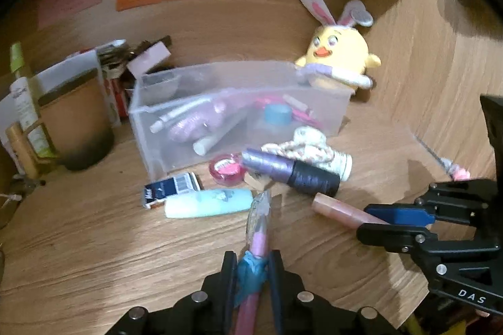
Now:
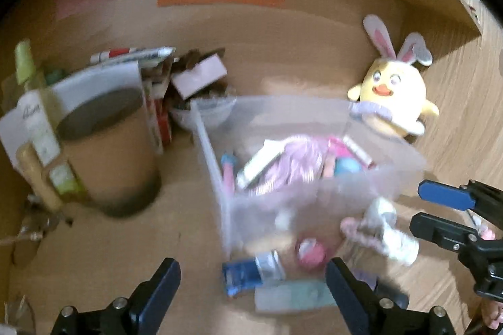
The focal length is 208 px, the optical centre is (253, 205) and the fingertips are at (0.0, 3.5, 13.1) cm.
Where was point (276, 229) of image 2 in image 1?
[197, 154]
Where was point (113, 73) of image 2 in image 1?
[78, 59]
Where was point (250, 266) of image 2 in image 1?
[167, 183]
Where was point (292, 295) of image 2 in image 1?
[198, 199]
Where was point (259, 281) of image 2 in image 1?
[175, 194]
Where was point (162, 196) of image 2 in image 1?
[113, 151]
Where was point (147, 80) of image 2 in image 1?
[105, 65]
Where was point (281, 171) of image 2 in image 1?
[201, 109]
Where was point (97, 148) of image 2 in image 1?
[61, 107]
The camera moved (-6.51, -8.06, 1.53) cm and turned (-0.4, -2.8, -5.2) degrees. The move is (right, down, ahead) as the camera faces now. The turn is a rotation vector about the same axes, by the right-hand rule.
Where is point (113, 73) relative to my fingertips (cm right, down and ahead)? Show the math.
Match in image 1: (78, 59)
Lens distortion: too large to triangulate
Depth ≈ 13.8 cm
Right of the camera ≈ -13.7 cm
Down from the camera ≈ -13.0 cm
From the fingertips = (right, down, depth) - fingertips = (-13.7, -13.0, 13.8) - (0.0, 3.5, 13.1) = (-13.7, -16.5, 0.7) cm
Between the fingers? no
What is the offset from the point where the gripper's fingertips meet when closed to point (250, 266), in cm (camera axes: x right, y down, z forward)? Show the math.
Match in image 1: (167, 183)
Lens distortion: small
Corrected for the turn = (167, 183) rotated by (0.4, 2.8, 5.2) degrees = (181, 175)
Parallax in y = 175 - 266 = -91 px
Pixels from centre = 175 - 205 = -30 px
Depth = (focal length · move down - pixels from centre · move ahead) / parallax = (208 · (-8.06) - (-30) · 1.53) / (-91) = (-1676.48 - (-45.9)) / (-91) = -1630.58 / (-91) = 17.9 cm
Right of the camera ≈ -0.3 cm
Down from the camera ≈ 5.4 cm
From the fingertips = (right, down, depth) - fingertips = (-0.3, 5.4, 17.9) - (0.0, 3.5, 13.1) = (-0.3, 1.9, 4.8) cm
Between the fingers? no
